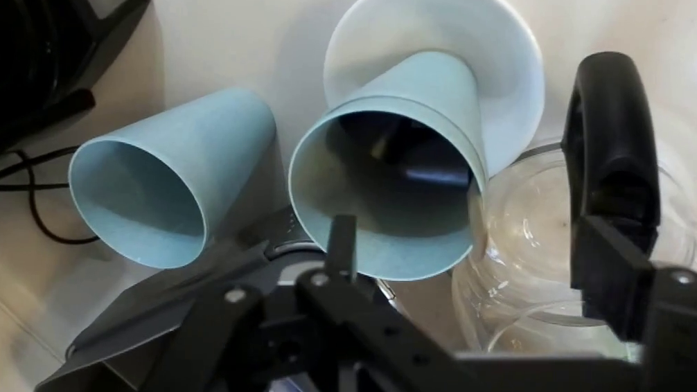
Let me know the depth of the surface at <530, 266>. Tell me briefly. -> The surface at <530, 266> sits 37.8 cm from the camera.
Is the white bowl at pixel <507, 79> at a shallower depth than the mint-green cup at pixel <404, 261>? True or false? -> False.
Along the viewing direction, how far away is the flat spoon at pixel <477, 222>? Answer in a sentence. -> From where the picture was taken, the flat spoon at pixel <477, 222> is about 21.9 cm away.
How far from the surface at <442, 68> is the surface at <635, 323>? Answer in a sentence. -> Taking depth into account, the surface at <635, 323> and the surface at <442, 68> are 18.2 cm apart.
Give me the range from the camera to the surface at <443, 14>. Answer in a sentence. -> From where the picture was taken, the surface at <443, 14> is about 29.4 cm away.
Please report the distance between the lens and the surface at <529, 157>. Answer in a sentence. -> The range from the camera to the surface at <529, 157> is 33.6 cm.
